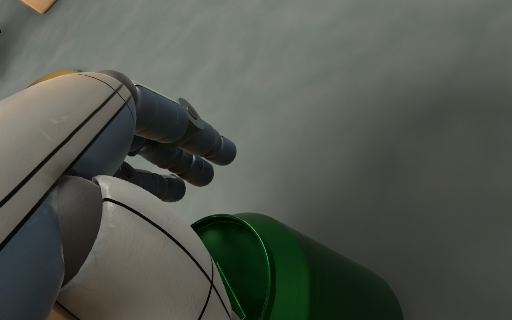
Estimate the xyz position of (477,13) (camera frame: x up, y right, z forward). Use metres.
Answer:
(0.095, 0.144, 0.276)

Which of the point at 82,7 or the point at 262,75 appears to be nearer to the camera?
the point at 262,75

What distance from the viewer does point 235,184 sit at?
0.34m

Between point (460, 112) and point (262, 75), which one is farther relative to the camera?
point (262, 75)

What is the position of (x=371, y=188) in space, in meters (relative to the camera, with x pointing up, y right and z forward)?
(-0.018, 0.073, 0.270)

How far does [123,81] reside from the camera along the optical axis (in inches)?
5.04

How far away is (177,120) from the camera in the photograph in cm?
15.6

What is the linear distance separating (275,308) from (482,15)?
241mm

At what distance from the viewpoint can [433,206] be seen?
0.799ft

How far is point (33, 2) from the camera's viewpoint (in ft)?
2.49

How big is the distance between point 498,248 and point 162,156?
17.4 centimetres

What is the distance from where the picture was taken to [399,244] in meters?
0.25

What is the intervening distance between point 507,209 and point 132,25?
1.608ft

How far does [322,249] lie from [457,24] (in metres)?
0.20

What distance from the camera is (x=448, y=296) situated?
221 millimetres

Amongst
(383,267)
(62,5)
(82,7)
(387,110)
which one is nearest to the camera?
(383,267)

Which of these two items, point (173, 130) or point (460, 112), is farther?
point (460, 112)

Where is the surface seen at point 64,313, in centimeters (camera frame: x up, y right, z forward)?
(-2.9, -3.6, 8.0)

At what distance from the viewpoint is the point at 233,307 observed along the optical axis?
141 mm

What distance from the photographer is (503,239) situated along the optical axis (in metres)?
0.22

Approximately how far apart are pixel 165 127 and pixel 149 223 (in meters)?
0.07

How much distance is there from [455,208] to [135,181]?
173mm

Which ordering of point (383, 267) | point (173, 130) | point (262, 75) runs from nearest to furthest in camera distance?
point (173, 130) < point (383, 267) < point (262, 75)
